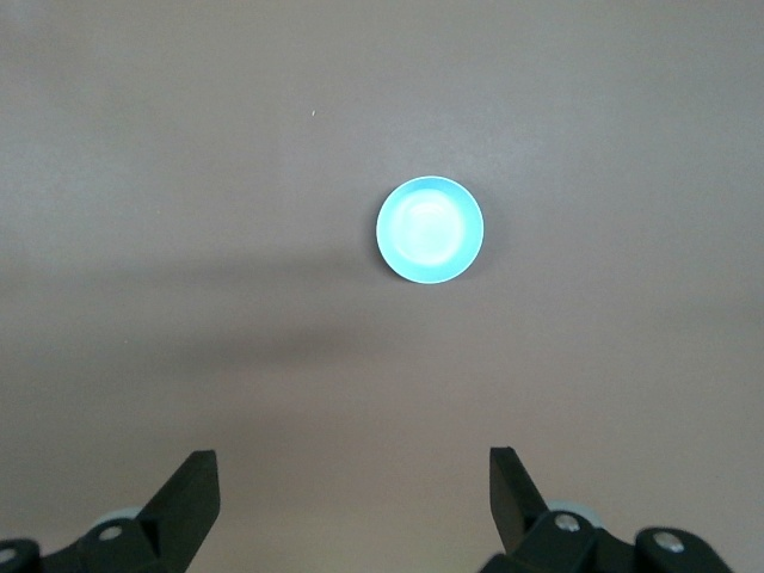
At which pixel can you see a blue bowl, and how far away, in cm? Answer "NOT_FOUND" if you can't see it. 430,228, 55 cm
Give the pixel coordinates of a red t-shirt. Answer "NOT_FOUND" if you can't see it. NOT_FOUND
